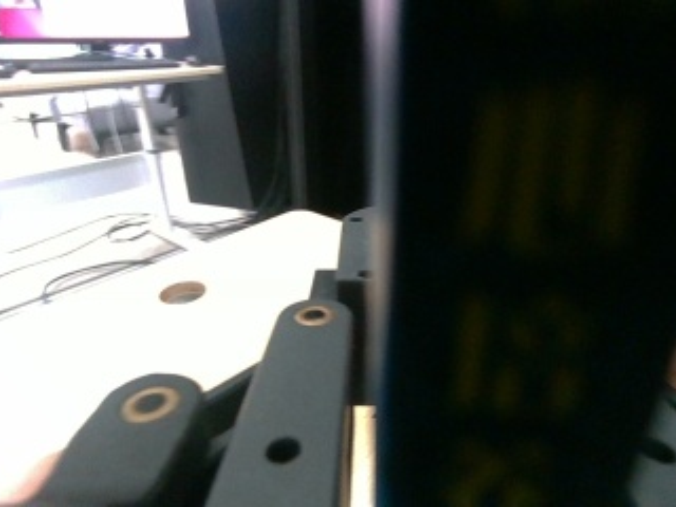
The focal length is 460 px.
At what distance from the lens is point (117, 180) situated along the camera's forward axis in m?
1.92

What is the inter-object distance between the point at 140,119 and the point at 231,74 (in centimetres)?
46.0

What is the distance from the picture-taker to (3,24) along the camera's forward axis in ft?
5.19

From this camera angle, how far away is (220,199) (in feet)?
6.82

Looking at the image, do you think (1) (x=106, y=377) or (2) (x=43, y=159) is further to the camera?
(2) (x=43, y=159)

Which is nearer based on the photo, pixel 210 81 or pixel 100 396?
pixel 100 396

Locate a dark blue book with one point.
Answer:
(548, 263)

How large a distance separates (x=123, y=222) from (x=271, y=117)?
99.6 cm

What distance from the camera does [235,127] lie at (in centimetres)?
178.4

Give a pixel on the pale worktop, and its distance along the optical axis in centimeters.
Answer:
(91, 341), 43.1 centimeters

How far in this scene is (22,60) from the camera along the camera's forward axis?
5.053 feet

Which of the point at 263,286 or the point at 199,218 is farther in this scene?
the point at 199,218

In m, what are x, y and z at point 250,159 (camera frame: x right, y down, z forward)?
(-0.338, -0.369, 1.837)

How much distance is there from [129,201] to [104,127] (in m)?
0.51

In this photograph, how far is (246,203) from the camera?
196.2 centimetres

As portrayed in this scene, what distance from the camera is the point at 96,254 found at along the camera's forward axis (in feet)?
6.63

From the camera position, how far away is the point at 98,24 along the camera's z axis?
1.68 metres

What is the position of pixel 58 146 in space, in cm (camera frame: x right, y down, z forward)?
(-198.6, -76.2, 345.0)

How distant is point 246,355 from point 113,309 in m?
0.17
